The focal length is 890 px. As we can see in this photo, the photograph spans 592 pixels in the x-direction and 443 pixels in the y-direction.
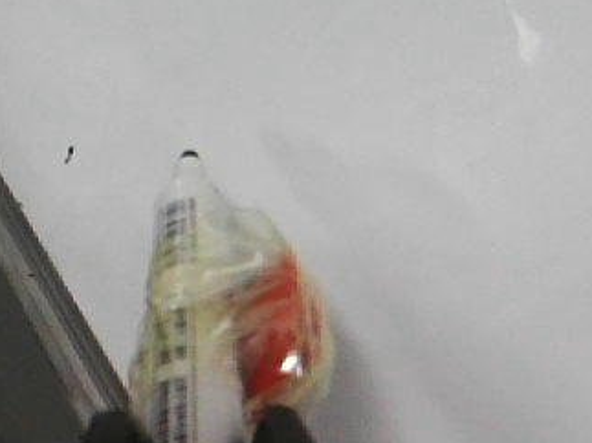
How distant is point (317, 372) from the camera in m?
0.132

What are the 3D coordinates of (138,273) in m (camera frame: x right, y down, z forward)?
(-0.045, 0.015, 0.253)

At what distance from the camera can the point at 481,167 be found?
189 millimetres

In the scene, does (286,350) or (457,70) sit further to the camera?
(457,70)

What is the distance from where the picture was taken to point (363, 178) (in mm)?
207

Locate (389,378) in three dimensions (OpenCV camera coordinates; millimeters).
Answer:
(20, 35, 201)

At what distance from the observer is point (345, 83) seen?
8.29 inches

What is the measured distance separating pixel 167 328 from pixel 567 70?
97 mm

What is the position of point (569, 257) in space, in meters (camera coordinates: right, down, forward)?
(0.051, 0.007, 0.177)

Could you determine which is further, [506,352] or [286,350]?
[506,352]

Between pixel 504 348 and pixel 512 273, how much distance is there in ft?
0.049

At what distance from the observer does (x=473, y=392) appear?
18.8cm

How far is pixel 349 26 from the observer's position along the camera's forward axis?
0.210 meters

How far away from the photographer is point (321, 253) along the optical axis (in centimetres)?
21.3

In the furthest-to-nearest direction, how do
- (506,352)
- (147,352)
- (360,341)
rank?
(360,341) → (506,352) → (147,352)

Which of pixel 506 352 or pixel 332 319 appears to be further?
pixel 332 319

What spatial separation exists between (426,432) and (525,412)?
0.075ft

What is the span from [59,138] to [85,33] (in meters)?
0.033

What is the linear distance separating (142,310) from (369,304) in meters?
0.077

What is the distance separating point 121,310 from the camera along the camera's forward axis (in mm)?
257

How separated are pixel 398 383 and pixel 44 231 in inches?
5.37

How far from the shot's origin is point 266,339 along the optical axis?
5.15 inches

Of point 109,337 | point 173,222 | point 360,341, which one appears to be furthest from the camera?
point 109,337
